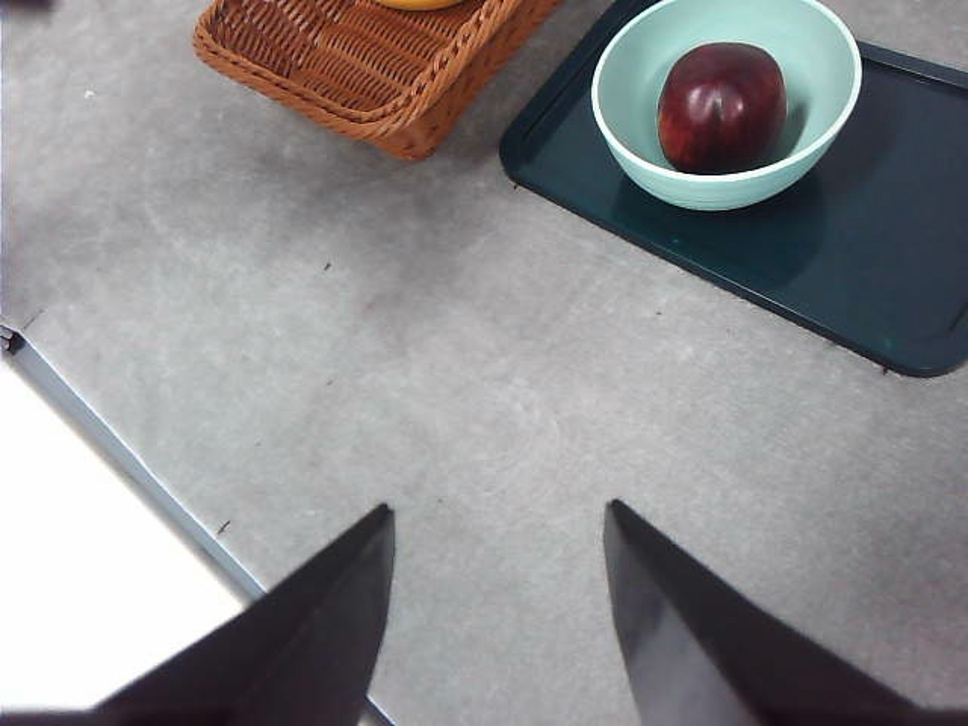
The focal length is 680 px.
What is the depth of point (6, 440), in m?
0.414
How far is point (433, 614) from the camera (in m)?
0.312
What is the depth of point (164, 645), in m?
0.336
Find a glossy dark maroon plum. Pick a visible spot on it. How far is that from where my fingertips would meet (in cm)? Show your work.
Where the fingertips would meet: at (501, 524), depth ≈ 12.3 cm
Glossy dark maroon plum: at (720, 108), depth ≈ 31.9 cm
Ahead = object depth - fingertip depth = 31.9 - 12.3 = 19.6 cm
Right of the fingertips ≈ 10.4 cm
Down from the fingertips ≈ -14.8 cm
Distance = sqrt(ahead^2 + right^2 + down^2) = sqrt(19.6^2 + 10.4^2 + (-14.8)^2) = 26.7 cm
